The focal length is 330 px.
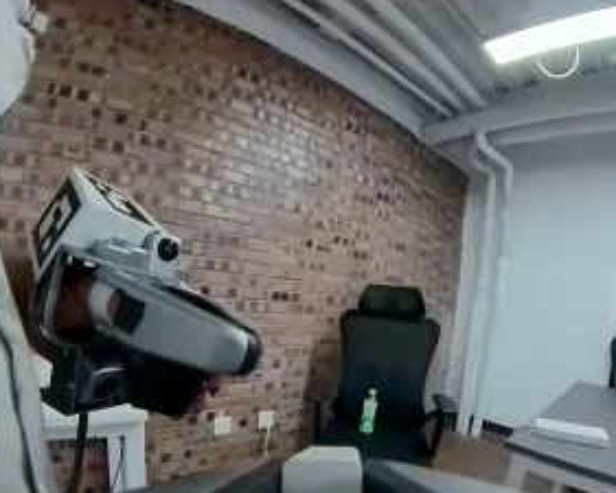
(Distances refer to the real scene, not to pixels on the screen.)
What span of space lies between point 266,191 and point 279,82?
59.1cm

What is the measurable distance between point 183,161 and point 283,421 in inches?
54.20

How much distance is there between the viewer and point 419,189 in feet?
7.902

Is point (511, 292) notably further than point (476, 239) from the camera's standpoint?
No

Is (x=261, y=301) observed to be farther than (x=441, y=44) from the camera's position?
No

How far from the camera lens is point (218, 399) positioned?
55.18 inches

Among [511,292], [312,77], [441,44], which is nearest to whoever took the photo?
[312,77]

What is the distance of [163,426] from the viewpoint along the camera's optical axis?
124.1 cm

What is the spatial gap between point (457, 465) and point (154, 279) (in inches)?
91.71

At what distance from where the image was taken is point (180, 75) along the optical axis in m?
1.369

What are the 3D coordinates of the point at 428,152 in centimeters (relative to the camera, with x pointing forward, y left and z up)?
(250.4, -92.8, 75.4)

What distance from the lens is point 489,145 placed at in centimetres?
215.7

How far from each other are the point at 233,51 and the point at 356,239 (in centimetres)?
120.4

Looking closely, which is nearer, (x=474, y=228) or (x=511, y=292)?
(x=511, y=292)

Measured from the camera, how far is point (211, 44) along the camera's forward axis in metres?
1.454

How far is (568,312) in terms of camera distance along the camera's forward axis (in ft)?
6.493

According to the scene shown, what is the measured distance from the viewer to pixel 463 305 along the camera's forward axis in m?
2.689

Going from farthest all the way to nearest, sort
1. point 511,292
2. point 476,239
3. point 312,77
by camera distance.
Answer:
1. point 476,239
2. point 511,292
3. point 312,77

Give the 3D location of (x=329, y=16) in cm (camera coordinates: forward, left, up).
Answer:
(171.8, -10.9, 129.2)

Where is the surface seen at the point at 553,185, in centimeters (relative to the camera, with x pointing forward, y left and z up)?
(225.4, -190.3, 54.2)

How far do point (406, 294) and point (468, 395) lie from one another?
136.6 cm

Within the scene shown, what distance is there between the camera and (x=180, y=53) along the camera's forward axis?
1.369m

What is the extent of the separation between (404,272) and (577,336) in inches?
53.64
